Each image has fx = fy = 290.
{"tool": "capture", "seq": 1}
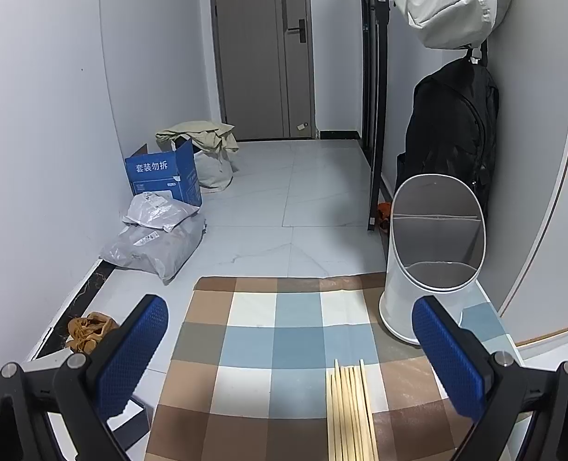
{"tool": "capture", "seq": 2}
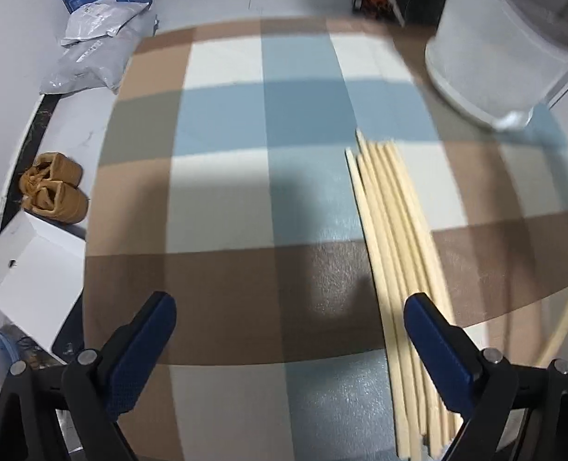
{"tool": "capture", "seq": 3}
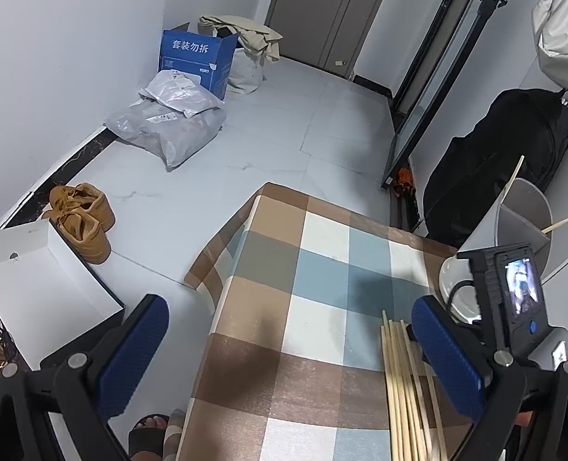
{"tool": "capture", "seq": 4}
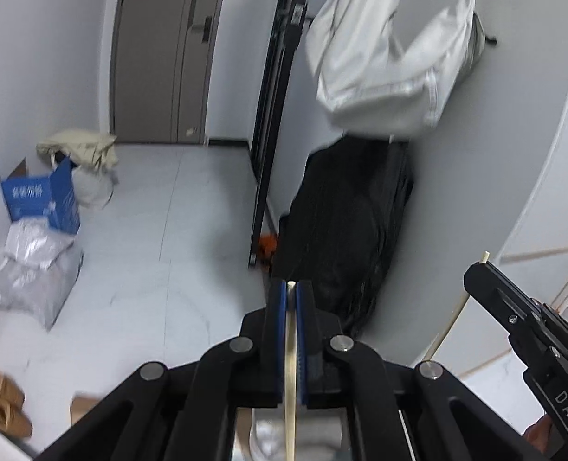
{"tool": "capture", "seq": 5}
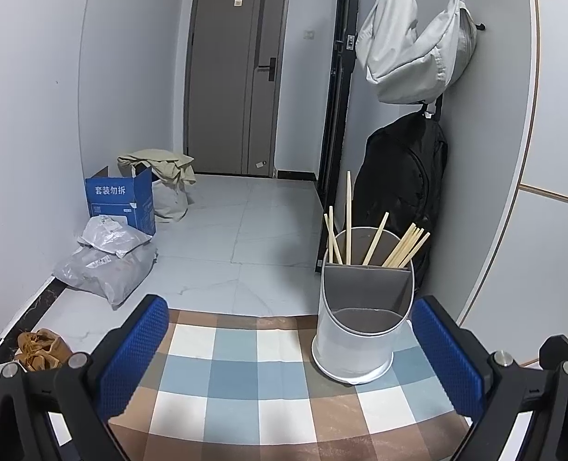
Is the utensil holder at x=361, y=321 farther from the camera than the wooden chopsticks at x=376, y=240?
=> No.
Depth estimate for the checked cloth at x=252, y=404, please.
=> 282 millimetres.
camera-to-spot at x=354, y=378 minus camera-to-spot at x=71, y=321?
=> -443 millimetres.
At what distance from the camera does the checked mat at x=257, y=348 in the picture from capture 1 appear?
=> 308 millimetres.
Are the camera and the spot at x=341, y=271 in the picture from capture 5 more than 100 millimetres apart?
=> Yes.
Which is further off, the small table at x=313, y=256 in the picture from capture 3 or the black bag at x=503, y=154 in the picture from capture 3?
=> The black bag.
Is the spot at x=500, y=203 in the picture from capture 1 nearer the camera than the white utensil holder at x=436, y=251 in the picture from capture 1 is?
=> No.
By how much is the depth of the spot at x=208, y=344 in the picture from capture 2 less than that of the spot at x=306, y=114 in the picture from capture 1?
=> 2098 millimetres.
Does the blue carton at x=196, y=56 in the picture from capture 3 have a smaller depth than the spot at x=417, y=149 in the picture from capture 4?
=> No.
